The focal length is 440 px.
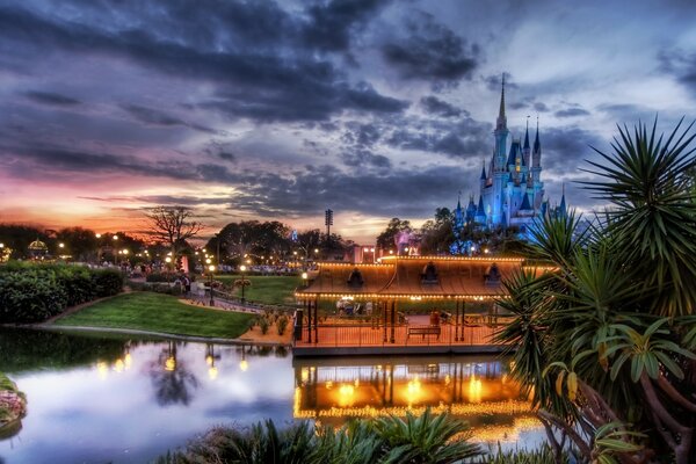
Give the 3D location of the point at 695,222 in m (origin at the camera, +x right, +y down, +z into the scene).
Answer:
(4.27, -0.12, 5.37)

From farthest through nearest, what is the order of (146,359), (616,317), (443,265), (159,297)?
(159,297) > (443,265) > (146,359) > (616,317)

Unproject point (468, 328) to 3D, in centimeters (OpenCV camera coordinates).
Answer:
(753, 607, 2738)

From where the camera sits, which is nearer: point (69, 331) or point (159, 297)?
point (69, 331)

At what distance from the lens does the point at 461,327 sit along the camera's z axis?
2633cm

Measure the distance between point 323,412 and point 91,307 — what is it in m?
25.7

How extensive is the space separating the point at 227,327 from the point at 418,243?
53700 millimetres

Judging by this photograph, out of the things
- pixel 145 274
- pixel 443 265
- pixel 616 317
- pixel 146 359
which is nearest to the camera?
pixel 616 317

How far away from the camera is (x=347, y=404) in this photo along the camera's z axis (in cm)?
1567

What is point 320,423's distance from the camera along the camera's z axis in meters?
13.7

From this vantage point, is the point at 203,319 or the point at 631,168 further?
the point at 203,319

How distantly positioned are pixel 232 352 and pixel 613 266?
2078 centimetres

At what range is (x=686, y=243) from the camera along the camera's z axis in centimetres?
523

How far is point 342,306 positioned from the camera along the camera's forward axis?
3531 cm

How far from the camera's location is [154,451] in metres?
11.6

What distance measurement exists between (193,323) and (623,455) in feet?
89.0

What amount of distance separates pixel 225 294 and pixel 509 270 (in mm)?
26866

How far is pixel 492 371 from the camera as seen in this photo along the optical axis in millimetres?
20359

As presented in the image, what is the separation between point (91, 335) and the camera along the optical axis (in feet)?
88.8

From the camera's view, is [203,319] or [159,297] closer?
[203,319]

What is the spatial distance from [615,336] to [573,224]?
3.00 metres

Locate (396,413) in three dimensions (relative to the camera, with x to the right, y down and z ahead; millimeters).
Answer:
(1638, 6176, 14859)

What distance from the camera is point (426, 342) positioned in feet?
77.8
